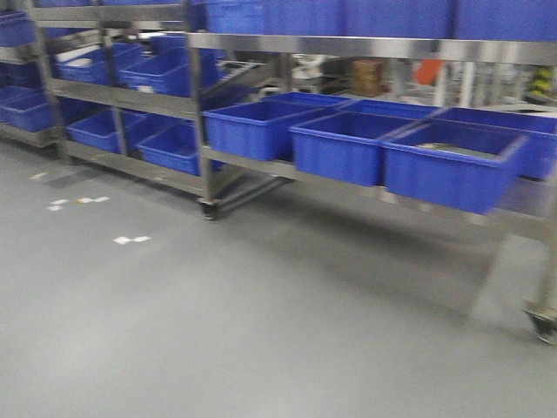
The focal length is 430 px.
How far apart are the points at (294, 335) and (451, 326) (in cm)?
51.7
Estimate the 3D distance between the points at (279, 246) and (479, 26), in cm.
116.8
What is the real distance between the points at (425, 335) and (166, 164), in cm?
155.6
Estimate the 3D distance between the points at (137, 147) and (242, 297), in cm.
134.0
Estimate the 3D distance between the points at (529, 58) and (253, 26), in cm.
102.6
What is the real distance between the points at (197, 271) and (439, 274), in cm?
96.8
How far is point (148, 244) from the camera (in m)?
1.963
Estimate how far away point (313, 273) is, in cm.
173.3
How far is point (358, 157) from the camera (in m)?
1.484
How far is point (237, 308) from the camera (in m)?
1.532
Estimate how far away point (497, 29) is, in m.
1.233
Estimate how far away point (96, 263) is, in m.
1.829
